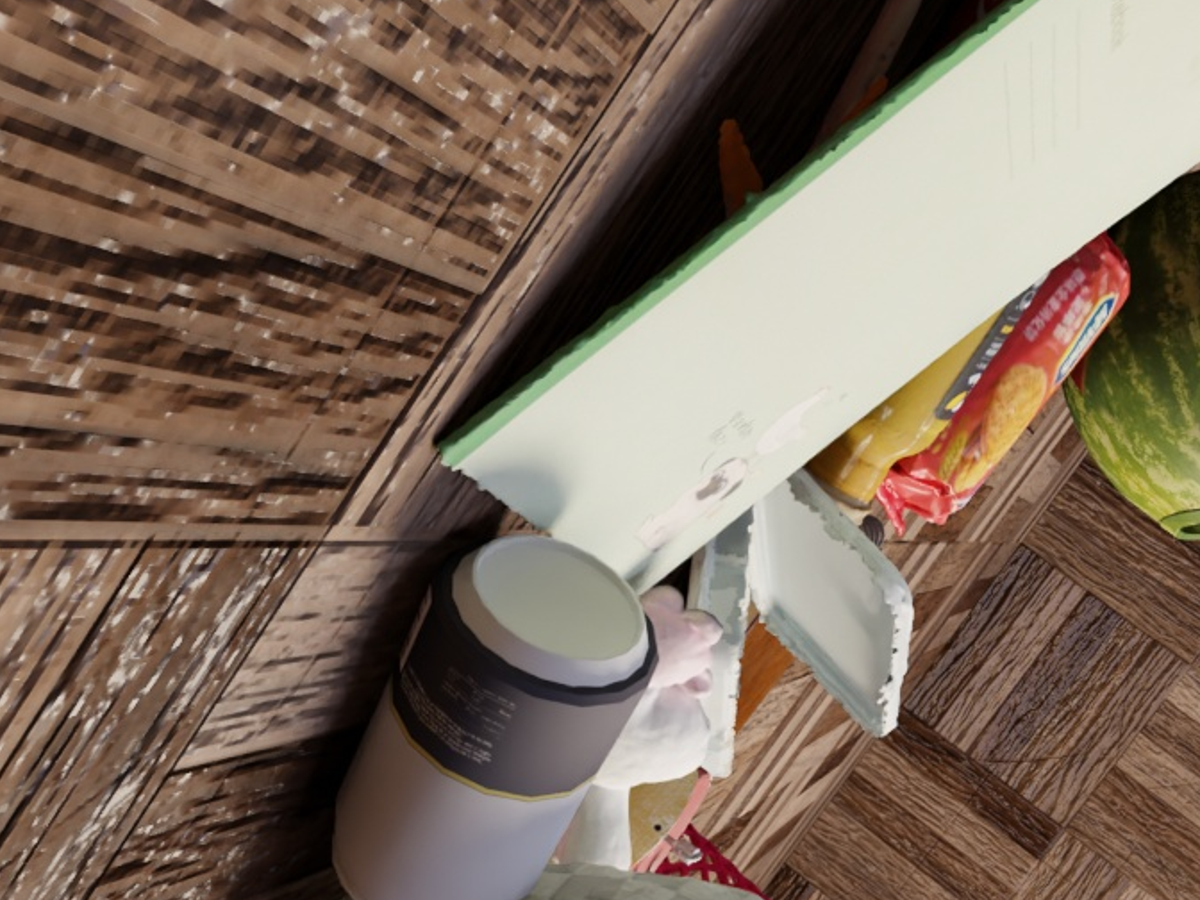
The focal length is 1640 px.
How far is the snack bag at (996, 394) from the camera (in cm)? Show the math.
Edge pixels: (1120, 249), (894, 531)
Real size ≈ 17.2 cm
Apparent size = sqrt((1120 - 894)^2 + (531 - 249)^2) = 361 px
Depth = focal length * real size / apparent size = 1640 * 17.2 / 361 = 78.1 cm
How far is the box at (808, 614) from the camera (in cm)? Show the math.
Edge pixels: (708, 541), (894, 727)
Real size ≈ 10.8 cm
Apparent size = sqrt((894 - 708)^2 + (727 - 541)^2) = 263 px
Depth = focal length * real size / apparent size = 1640 * 10.8 / 263 = 67.3 cm
